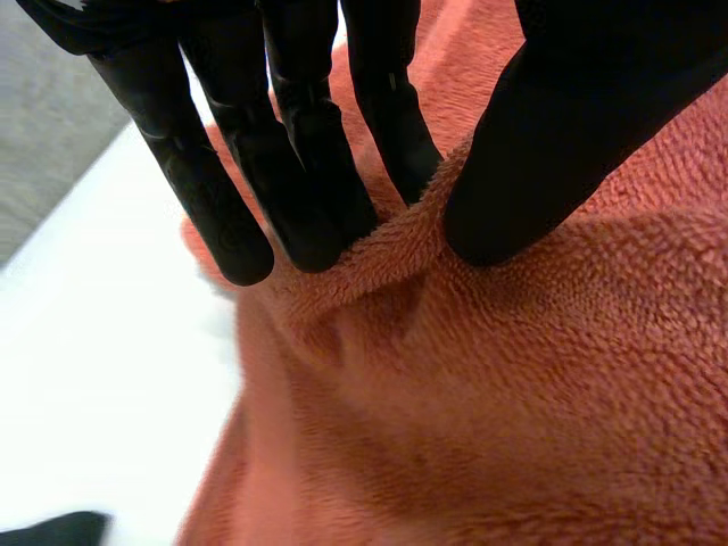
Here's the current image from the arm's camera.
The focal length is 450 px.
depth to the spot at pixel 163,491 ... 16.8 cm
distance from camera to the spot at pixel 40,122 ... 49.4 cm
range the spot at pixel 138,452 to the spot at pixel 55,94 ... 49.7 cm
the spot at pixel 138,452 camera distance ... 18.8 cm
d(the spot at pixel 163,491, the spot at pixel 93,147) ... 51.0 cm
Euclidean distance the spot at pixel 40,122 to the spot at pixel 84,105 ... 5.7 cm
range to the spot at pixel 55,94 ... 50.6 cm
